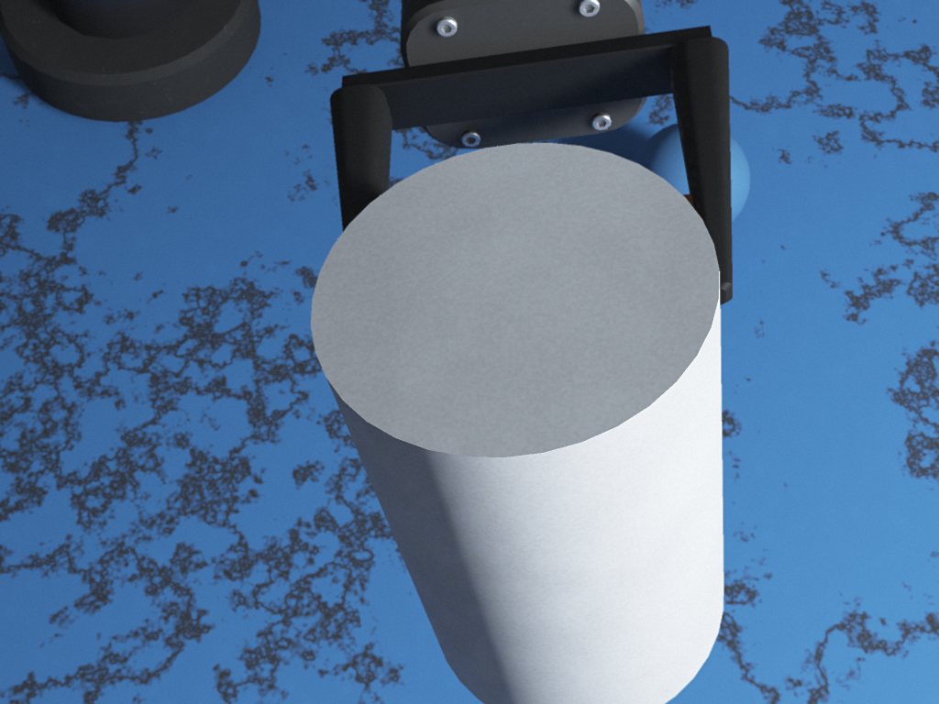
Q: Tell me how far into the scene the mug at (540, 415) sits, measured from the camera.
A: 18.2 centimetres
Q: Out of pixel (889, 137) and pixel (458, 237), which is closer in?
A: pixel (458, 237)
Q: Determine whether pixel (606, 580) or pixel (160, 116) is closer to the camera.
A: pixel (606, 580)
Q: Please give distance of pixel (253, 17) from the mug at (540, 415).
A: 53.6 centimetres
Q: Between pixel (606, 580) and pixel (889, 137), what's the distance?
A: 50.9 centimetres
